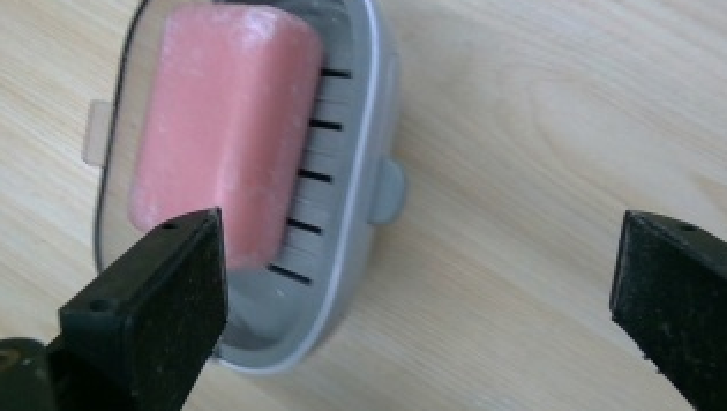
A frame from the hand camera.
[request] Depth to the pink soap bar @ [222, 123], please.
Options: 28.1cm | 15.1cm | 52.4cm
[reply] 15.1cm
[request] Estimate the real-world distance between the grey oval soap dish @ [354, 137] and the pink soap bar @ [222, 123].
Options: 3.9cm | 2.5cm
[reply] 3.9cm
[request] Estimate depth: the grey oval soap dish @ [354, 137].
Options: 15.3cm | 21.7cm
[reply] 15.3cm
